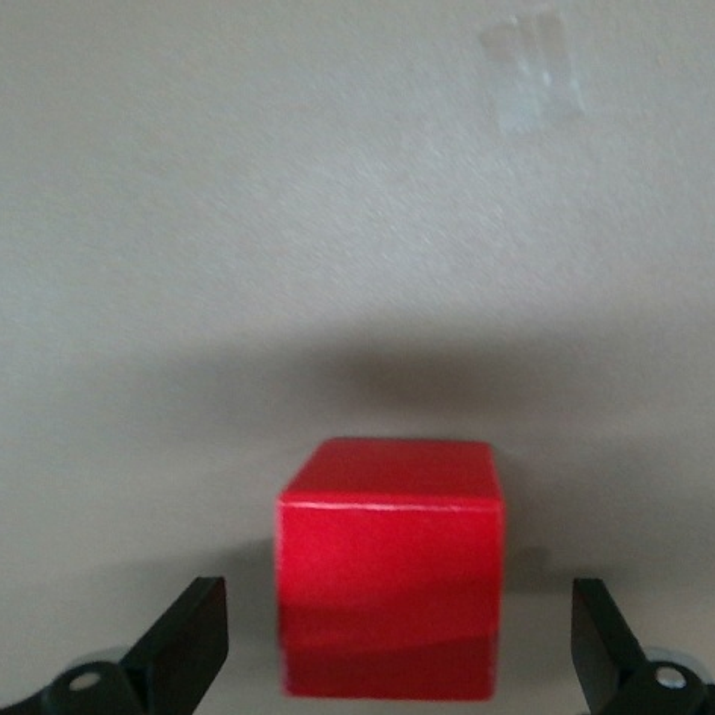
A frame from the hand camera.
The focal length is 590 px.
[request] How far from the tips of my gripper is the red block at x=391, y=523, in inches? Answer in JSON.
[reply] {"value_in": 2.0}
